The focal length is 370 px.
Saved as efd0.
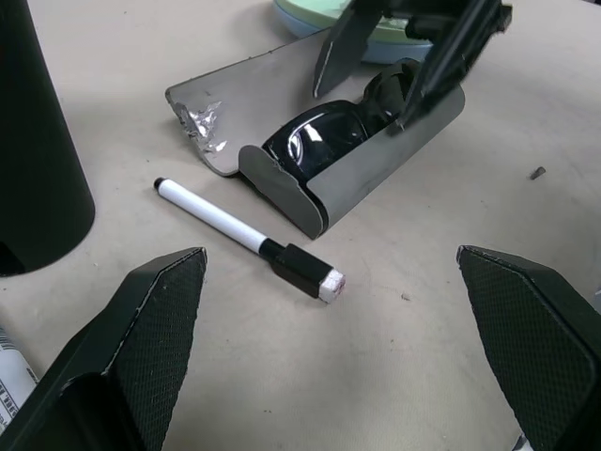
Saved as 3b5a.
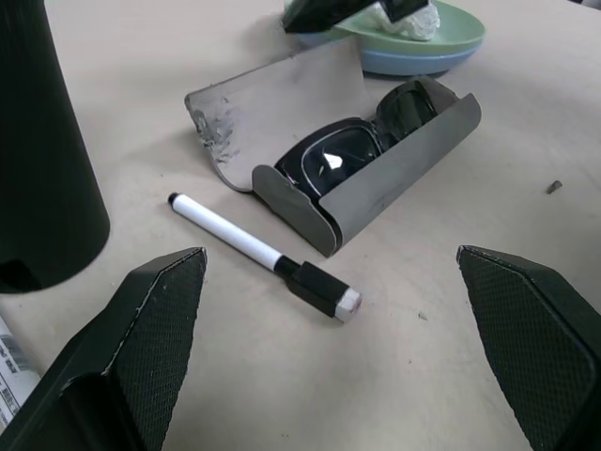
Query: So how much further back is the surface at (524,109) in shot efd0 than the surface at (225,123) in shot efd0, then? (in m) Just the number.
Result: 0.063
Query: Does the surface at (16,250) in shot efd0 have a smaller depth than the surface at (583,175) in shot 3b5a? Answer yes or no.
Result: Yes
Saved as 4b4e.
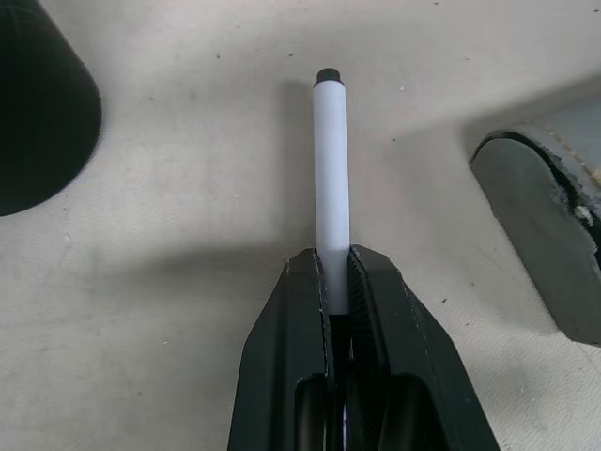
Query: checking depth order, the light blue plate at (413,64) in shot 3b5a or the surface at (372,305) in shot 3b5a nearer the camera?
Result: surface at (372,305) in shot 3b5a
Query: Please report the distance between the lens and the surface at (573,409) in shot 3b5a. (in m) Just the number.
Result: 0.060
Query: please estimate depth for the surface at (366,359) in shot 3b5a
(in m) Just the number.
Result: 0.146
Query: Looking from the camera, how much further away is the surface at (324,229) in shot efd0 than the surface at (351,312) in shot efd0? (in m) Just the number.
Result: 0.028
